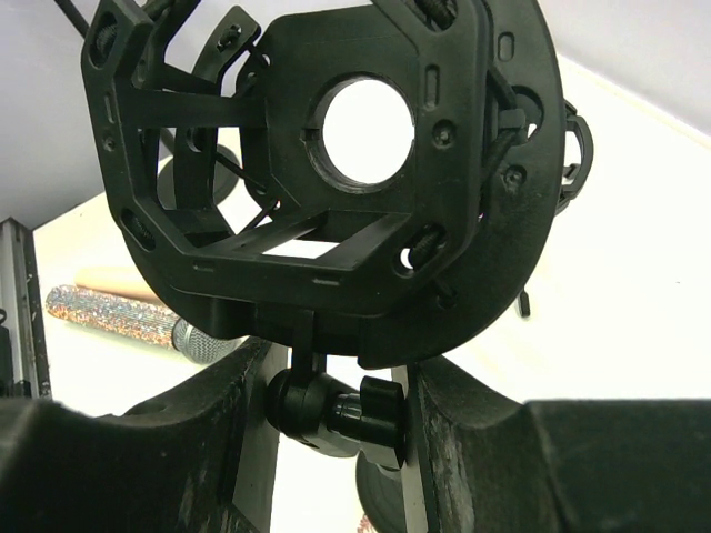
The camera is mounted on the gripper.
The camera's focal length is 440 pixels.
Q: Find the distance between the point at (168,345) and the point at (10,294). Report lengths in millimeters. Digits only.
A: 294
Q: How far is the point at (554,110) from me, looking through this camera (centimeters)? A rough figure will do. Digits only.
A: 7
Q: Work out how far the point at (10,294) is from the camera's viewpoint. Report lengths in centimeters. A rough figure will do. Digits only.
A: 54
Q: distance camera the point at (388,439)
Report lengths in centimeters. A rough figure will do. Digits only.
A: 10
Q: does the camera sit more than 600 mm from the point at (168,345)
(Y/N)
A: N.
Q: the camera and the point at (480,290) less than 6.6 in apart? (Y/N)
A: Y.
